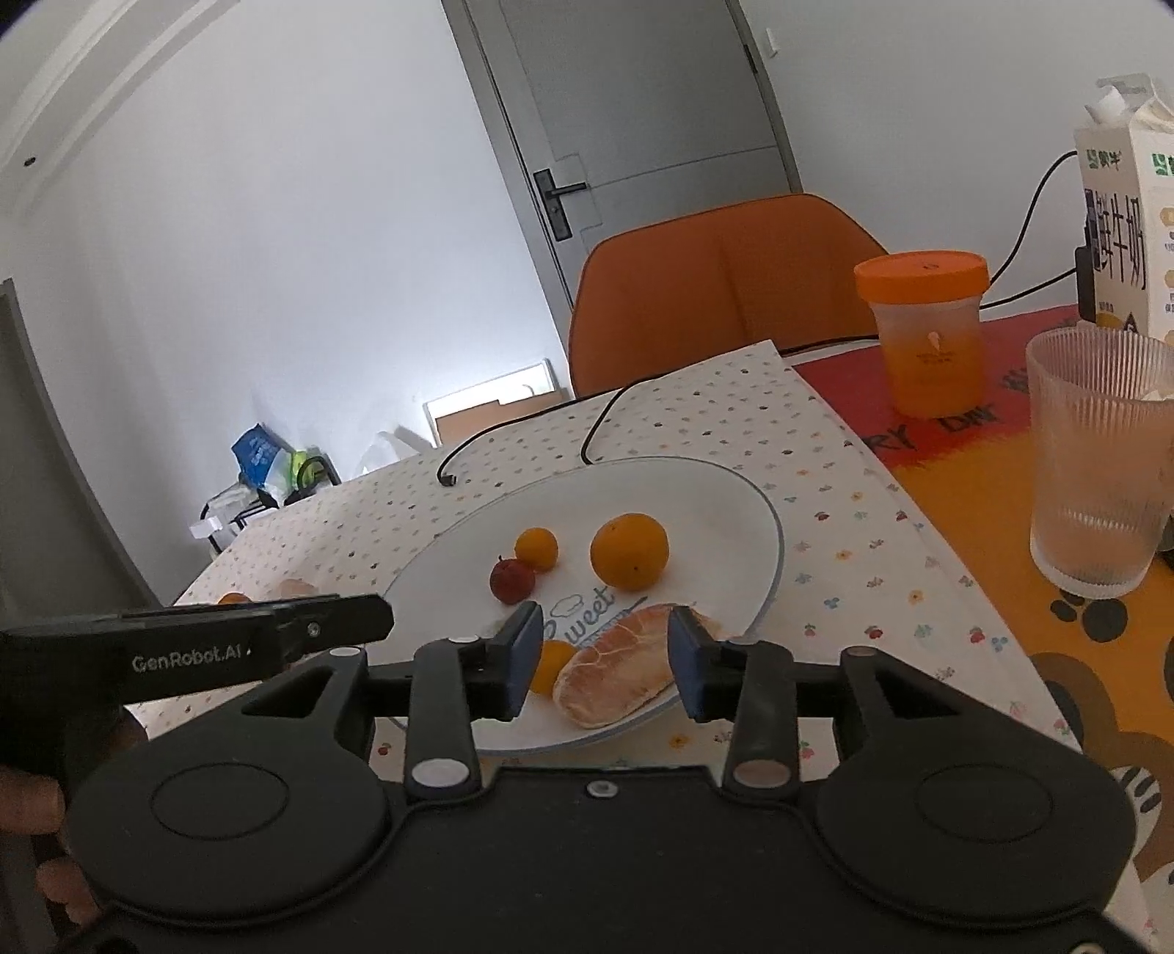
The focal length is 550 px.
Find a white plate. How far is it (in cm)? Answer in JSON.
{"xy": [723, 528], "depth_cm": 26.7}
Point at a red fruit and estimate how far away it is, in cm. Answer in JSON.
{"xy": [511, 581], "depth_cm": 29.5}
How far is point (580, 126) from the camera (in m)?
1.419
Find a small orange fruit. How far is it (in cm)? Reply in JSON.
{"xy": [536, 548], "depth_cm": 30.8}
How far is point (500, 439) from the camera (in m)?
0.564
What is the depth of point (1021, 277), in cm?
66.8
